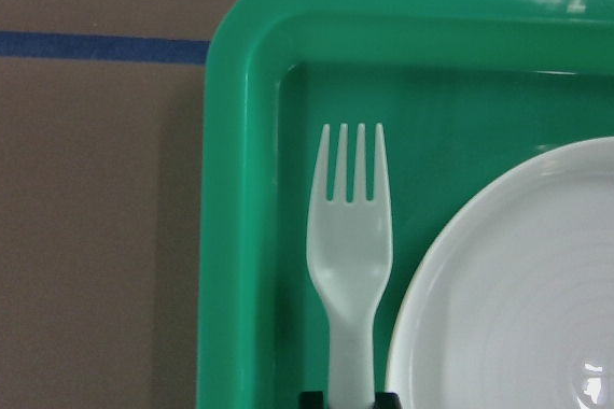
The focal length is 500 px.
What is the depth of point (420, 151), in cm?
19.7
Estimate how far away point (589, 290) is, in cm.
19.2
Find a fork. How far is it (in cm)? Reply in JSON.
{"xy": [348, 231], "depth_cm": 16.6}
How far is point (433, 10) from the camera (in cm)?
16.7
